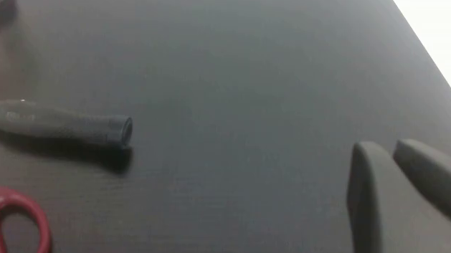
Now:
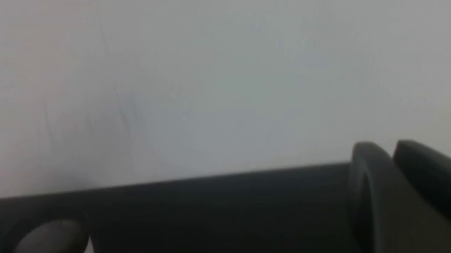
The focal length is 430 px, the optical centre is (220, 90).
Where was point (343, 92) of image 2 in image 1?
out of view
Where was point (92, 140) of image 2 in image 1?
out of view
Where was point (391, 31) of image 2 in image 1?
out of view
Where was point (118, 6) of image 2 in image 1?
out of view
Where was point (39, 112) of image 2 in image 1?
out of view
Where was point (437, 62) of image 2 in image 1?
out of view
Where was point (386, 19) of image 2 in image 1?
out of view
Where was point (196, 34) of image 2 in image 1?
out of view
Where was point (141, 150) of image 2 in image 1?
out of view
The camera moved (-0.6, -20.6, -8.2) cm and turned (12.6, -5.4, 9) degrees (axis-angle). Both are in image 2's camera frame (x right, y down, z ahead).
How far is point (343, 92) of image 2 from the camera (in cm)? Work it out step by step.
Match in image 1: out of view, so can't triangulate
Depth by eye ≈ 62.4 cm
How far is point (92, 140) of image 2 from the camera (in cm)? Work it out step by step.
Match in image 1: out of view, so can't triangulate
Depth by eye ≈ 64.3 cm
